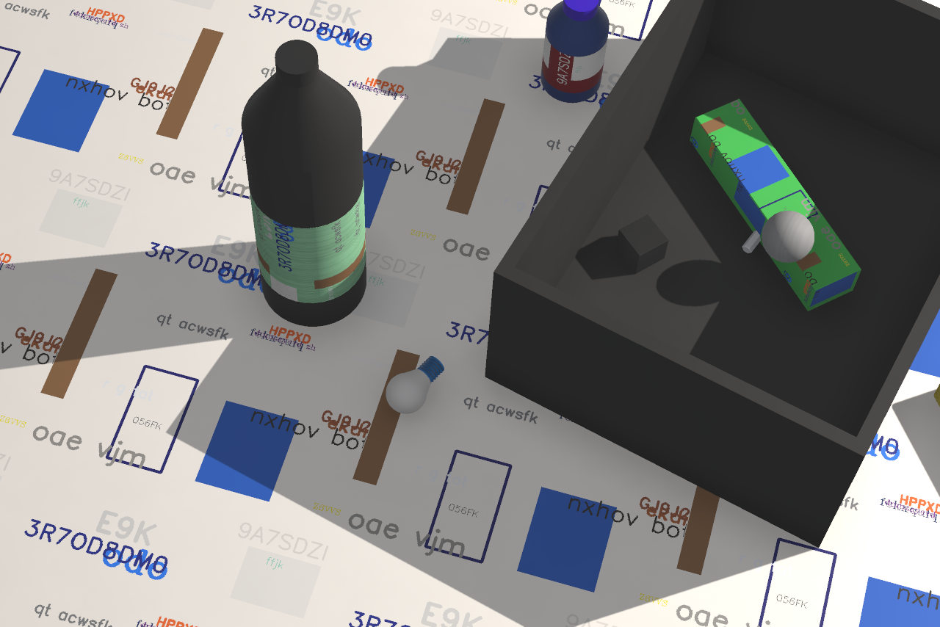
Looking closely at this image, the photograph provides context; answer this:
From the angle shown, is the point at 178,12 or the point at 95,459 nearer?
the point at 95,459

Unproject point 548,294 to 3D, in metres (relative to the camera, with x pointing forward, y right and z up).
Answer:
(1.403, 0.058, 0.014)

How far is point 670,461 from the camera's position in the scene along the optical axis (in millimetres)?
1508

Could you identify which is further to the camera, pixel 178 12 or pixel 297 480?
pixel 178 12

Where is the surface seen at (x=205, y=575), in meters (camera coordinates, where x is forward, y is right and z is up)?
(1.468, -0.203, -0.202)

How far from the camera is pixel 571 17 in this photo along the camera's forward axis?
5.287 feet

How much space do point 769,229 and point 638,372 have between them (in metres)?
0.211

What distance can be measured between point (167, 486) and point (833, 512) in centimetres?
51.7

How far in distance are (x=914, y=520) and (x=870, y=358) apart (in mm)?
145

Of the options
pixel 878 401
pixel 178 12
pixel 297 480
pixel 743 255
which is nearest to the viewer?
pixel 878 401

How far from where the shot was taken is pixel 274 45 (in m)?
1.715

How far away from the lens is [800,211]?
1600 millimetres

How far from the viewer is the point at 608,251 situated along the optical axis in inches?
63.68

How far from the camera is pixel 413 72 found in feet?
5.597

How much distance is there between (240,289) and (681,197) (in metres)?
0.387

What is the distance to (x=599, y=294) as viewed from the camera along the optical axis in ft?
5.238

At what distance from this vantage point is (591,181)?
1529 mm
